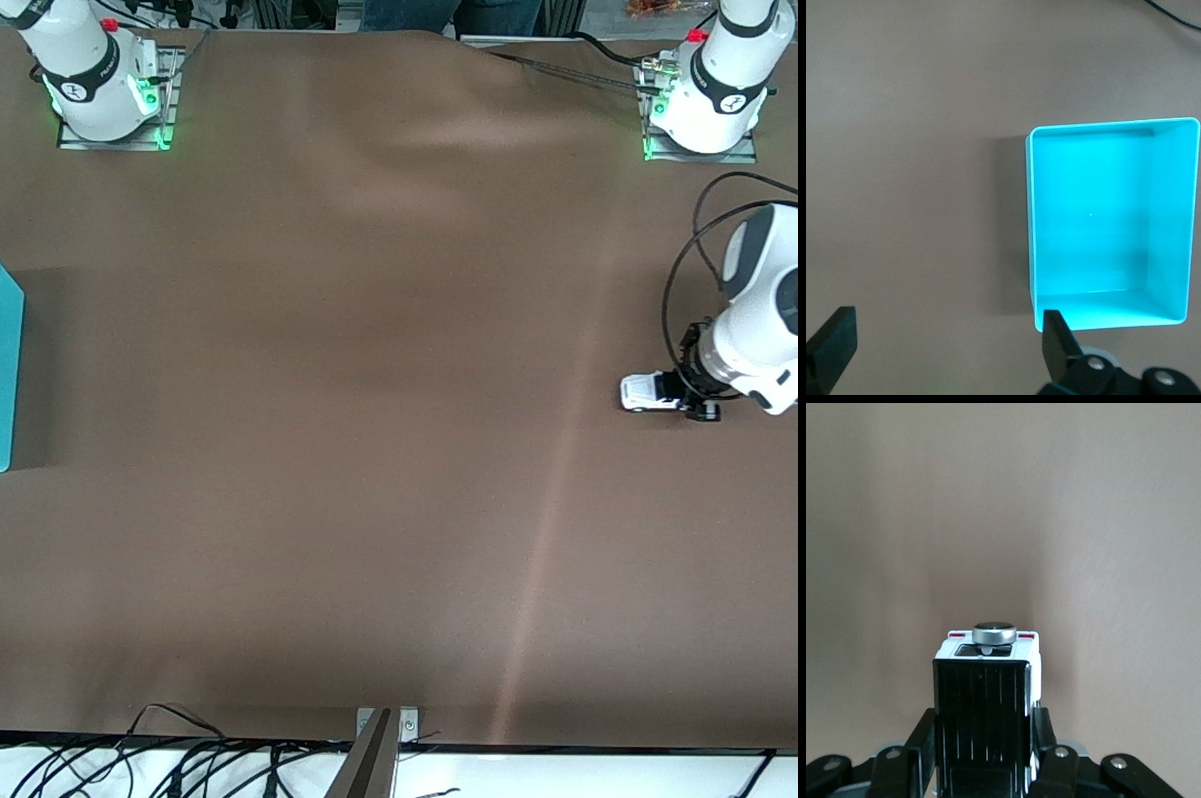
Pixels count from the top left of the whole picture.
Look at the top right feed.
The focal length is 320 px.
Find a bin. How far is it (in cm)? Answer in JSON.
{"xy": [1110, 223], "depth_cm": 57.5}
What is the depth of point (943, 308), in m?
0.606
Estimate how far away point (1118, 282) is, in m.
0.597
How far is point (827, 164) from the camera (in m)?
0.555
